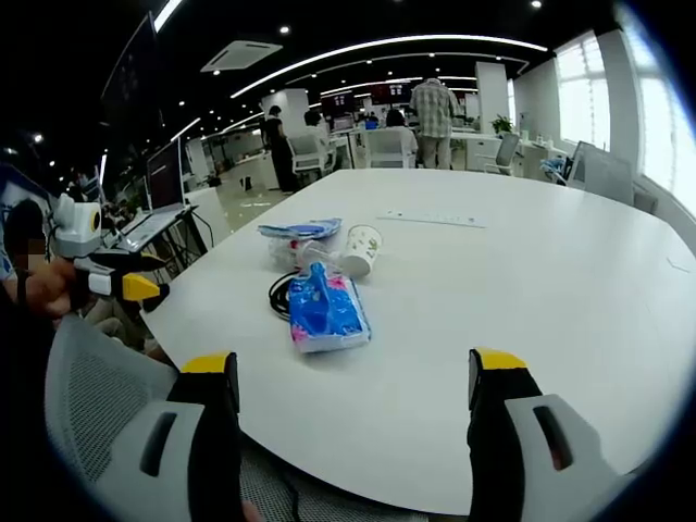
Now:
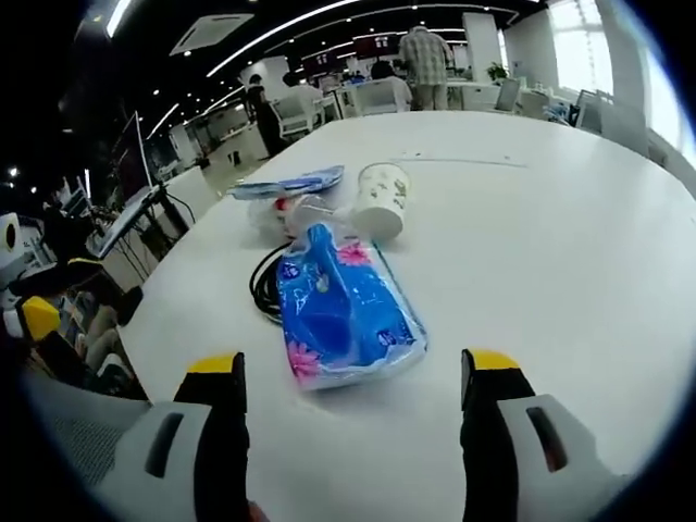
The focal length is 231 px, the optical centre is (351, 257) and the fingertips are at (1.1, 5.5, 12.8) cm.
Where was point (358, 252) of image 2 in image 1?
[339, 282]
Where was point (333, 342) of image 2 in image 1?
[317, 326]
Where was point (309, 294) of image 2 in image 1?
[307, 301]
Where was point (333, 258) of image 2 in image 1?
[324, 283]
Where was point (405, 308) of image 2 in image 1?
[361, 316]
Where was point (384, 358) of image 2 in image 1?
[343, 337]
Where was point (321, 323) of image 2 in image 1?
[312, 316]
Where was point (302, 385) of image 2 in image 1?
[299, 348]
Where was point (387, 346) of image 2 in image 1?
[347, 333]
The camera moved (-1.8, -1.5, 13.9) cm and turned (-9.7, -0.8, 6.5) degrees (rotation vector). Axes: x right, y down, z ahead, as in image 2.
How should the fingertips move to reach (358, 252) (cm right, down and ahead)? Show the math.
Same point in image 1: (339, 282)
Lens distortion: small
Corrected for the turn = (339, 282) rotated by (9.7, 0.8, -6.5) degrees = (343, 244)
Disparity in x = 343 - 358 = -15 px
Pixels from centre = 343 - 351 = -8 px
Depth = (focal length * move right - pixels from centre * move ahead) / disparity = (231 * (-1.8) - (-8) * 13.9) / (-15) = (-415.8 - (-111.2)) / (-15) = -304.6 / (-15) = 20.3 cm
Right of the camera = (x - centre x) * depth / focal length = (358 - 351) * 20.3 / 231 = 0.6 cm
Down from the camera = (y - centre y) * depth / focal length = (252 - 257) * 20.3 / 231 = -0.4 cm
Offset = (right, down, depth) - fingertips = (0.6, -0.4, 20.3) - (1.1, 5.5, 12.8) = (-0.5, -5.9, 7.5) cm
Between the fingers? no
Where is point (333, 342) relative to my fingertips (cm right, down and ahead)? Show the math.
Same point in image 1: (317, 326)
Lens distortion: small
Corrected for the turn = (317, 326) rotated by (9.7, 0.8, -6.5) degrees = (327, 288)
Disparity in y = 288 - 342 = -54 px
Pixels from centre = 288 - 257 = 31 px
Depth = (focal length * move down - pixels from centre * move ahead) / disparity = (231 * (-1.5) - 31 * 13.9) / (-54) = (-346.5 - 430.9) / (-54) = -777.4 / (-54) = 14.4 cm
Right of the camera: about -1.2 cm
Down from the camera: about 5.6 cm
Offset = (right, down, depth) - fingertips = (-1.2, 5.6, 14.4) - (1.1, 5.5, 12.8) = (-2.3, 0.1, 1.6) cm
Between the fingers? no
